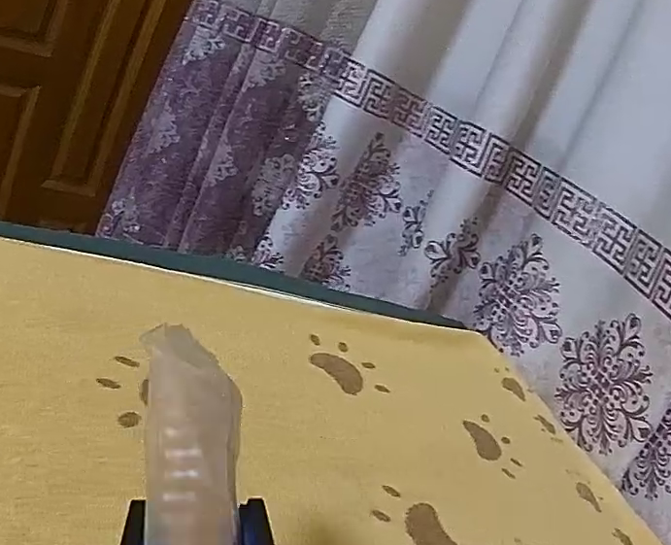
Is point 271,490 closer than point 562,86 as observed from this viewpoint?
Yes

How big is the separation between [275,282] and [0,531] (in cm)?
33.8

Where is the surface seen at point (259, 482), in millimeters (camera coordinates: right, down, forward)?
(-36, 104, 282)

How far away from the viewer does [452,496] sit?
1.188 feet

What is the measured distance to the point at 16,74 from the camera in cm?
95.8

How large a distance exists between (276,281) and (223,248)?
39.1 centimetres

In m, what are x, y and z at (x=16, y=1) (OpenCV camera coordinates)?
(-0.536, -0.518, 0.892)

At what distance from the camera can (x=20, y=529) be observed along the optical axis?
0.185 meters

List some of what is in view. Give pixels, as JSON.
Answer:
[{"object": "clear plastic snack packet", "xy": [188, 425]}]

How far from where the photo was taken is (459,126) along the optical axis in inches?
26.20

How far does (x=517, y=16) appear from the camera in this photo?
60.0 cm

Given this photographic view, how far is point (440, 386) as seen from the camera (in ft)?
1.608

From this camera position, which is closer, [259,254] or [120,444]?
[120,444]

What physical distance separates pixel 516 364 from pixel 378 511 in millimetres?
374

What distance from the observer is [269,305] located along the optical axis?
1.494 feet

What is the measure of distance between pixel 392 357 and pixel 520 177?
312 mm

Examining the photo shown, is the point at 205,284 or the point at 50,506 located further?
the point at 205,284

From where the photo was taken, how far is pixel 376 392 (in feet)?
1.392
